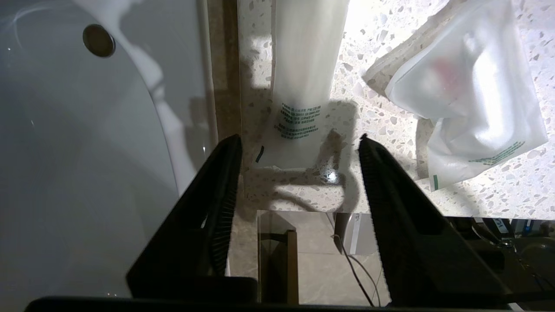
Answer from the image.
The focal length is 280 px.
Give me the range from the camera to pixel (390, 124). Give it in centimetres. Approximately 15.5cm.
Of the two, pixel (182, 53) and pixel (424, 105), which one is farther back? Pixel (182, 53).
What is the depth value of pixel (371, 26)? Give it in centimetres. Approximately 13.2cm.
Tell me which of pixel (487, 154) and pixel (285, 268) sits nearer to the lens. Pixel (487, 154).
